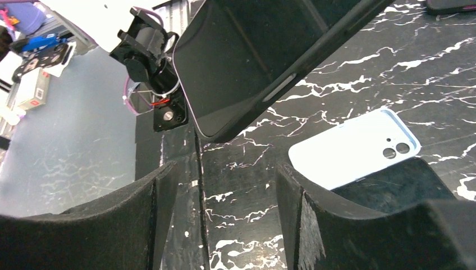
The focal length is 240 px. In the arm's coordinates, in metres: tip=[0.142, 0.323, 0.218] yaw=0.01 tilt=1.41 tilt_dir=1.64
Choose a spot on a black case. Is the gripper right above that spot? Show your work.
Black case: at (357, 19)
Going straight down, the gripper lands at: (280, 224)
Error right in the image ≈ 0.073 m
Error up in the image ≈ 0.016 m
Image right, in the arm's axes = (cos(yaw), sin(yaw)) = (cos(0.01), sin(0.01)) = (1.000, 0.010)
Image up, in the arm's axes = (-sin(yaw), cos(yaw)) = (-0.010, 1.000)
Move = error right × image right + error up × image up = 0.073 × (1.000, 0.010) + 0.016 × (-0.010, 1.000) = (0.073, 0.017) m
Target = tip + move = (0.142, 0.323) + (0.073, 0.017) = (0.215, 0.340) m
Length of the move = √(0.073² + 0.017²) = 0.075 m
Lined up (within 0.02 m)? 0.075 ≥ 0.02, so no
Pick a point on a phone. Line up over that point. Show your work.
Phone: at (366, 144)
Going straight down, the gripper lands at: (280, 224)
Error right in the image ≈ 0.125 m
Error up in the image ≈ 0.091 m
Image right, in the arm's axes = (cos(yaw), sin(yaw)) = (cos(0.01), sin(0.01)) = (1.000, 0.010)
Image up, in the arm's axes = (-sin(yaw), cos(yaw)) = (-0.010, 1.000)
Move = error right × image right + error up × image up = 0.125 × (1.000, 0.010) + 0.091 × (-0.010, 1.000) = (0.124, 0.092) m
Target = tip + move = (0.142, 0.323) + (0.124, 0.092) = (0.266, 0.415) m
Length of the move = √(0.124² + 0.092²) = 0.154 m
Lined up to begin with (within 0.02 m)? 0.154 ≥ 0.02, so no
